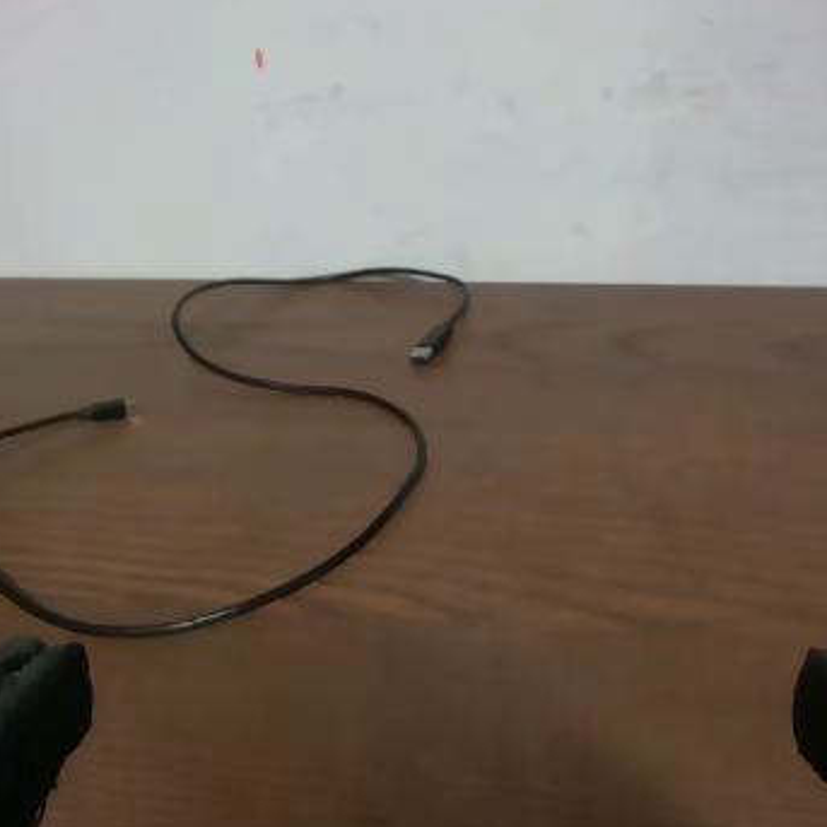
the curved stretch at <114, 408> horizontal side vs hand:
left
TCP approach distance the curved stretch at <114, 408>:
34 cm
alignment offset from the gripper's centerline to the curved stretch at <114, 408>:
left 20 cm / down 13 cm
